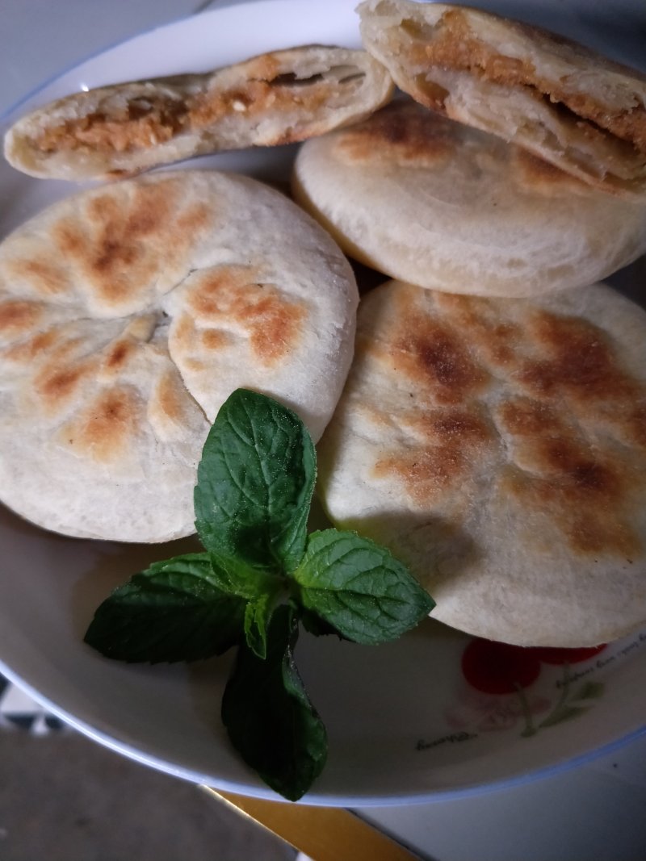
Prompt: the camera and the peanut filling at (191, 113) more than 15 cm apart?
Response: yes

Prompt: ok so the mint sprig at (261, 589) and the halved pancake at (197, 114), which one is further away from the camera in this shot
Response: halved pancake

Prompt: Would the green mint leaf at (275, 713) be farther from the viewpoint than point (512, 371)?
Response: no

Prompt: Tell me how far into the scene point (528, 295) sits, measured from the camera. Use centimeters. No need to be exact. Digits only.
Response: 23

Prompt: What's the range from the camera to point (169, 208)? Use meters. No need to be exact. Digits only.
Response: 0.23

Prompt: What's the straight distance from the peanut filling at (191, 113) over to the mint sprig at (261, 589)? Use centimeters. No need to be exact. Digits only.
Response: 12

